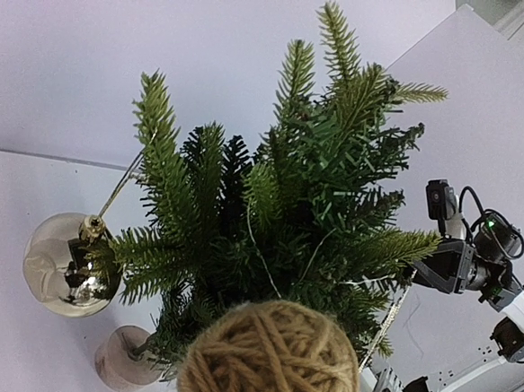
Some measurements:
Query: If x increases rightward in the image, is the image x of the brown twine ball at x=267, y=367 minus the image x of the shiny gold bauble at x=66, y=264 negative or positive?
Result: Positive
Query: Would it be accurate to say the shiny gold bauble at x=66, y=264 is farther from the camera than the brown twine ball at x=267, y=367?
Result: Yes
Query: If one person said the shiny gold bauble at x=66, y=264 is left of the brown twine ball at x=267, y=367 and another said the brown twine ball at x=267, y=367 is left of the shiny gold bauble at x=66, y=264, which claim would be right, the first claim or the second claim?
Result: The first claim
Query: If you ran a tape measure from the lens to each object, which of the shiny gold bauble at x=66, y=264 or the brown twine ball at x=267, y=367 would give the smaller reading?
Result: The brown twine ball
